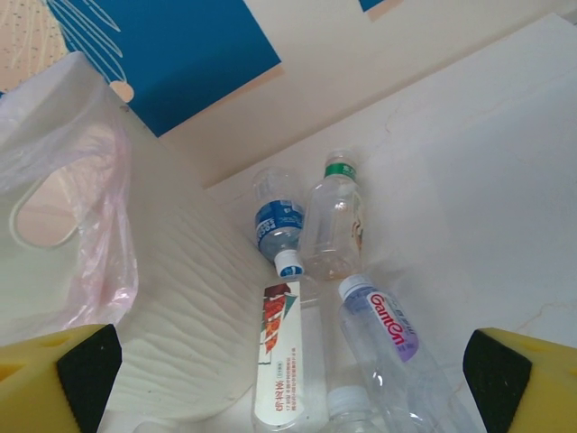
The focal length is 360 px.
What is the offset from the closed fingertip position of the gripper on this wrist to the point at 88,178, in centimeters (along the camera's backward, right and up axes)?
(-12.2, -12.3, 5.7)

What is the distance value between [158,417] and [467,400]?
9.90 inches

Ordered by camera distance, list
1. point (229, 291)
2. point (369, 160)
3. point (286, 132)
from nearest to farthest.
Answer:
point (229, 291), point (369, 160), point (286, 132)

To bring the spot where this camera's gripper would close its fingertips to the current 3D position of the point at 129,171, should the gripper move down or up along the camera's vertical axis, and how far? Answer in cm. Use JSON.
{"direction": "up", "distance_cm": 6.5}

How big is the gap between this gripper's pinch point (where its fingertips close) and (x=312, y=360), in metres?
0.238

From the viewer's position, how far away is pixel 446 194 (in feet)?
1.244

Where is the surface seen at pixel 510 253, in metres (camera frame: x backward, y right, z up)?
(-0.309, 0.197, -0.032)

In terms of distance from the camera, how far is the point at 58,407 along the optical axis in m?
0.072

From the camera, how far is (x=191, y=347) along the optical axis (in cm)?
29.1

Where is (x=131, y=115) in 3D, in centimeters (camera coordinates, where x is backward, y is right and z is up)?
(-28.7, -12.7, 8.3)

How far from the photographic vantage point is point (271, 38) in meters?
0.475

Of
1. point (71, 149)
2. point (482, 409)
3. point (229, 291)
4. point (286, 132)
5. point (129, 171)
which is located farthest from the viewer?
point (286, 132)

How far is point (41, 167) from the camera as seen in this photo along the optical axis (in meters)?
0.194

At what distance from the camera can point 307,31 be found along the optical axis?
0.470m

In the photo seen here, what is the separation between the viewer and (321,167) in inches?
20.31

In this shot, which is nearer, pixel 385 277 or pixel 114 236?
pixel 114 236

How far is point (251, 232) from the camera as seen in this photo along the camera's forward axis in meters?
0.515

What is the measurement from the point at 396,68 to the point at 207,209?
1.167 feet

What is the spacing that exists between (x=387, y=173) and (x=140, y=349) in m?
0.333

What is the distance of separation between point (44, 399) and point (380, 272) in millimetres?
331

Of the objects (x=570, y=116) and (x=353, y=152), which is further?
(x=353, y=152)

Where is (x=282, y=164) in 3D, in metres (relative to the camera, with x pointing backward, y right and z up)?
(-0.573, -0.006, 0.084)

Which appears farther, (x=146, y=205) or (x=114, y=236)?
(x=146, y=205)

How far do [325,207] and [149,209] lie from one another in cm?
19.9

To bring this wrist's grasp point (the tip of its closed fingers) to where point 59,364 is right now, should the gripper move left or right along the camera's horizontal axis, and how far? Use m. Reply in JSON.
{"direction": "left", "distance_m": 0.048}

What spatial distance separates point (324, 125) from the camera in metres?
0.573

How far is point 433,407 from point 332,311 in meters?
0.127
